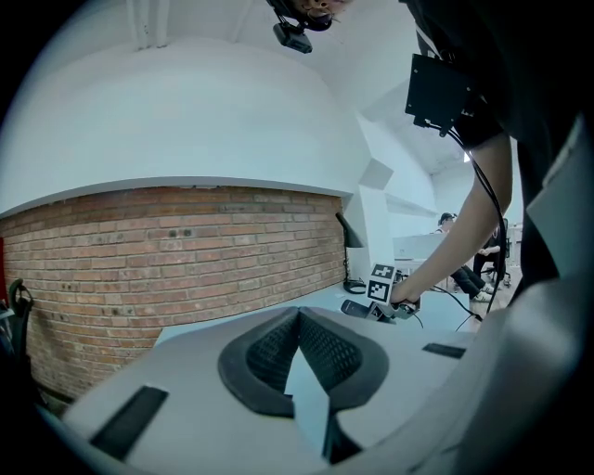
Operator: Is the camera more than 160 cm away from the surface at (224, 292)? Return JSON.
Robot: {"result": false}
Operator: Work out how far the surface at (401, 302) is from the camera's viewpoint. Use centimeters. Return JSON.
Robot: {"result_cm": 29.1}
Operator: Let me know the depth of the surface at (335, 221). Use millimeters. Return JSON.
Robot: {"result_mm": 1074}
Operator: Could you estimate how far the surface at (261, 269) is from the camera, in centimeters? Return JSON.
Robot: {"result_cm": 75.1}
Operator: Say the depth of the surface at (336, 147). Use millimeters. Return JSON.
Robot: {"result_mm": 958}
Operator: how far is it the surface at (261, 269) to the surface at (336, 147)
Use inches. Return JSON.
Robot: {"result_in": 40.7}
